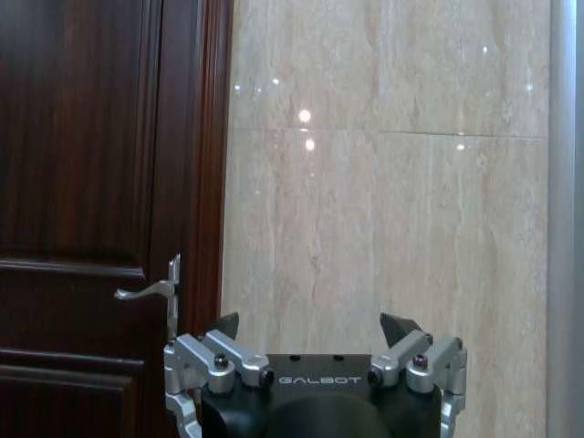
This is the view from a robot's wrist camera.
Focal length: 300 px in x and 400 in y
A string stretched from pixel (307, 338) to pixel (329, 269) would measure 9 centimeters.
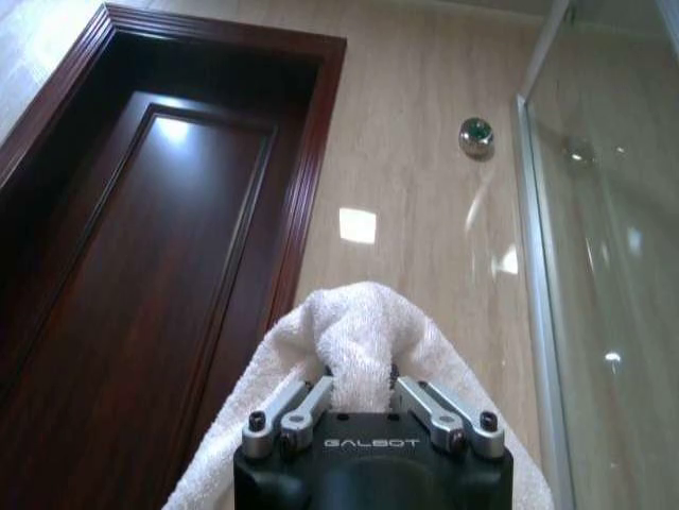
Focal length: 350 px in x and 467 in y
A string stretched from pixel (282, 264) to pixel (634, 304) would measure 62 centimeters.
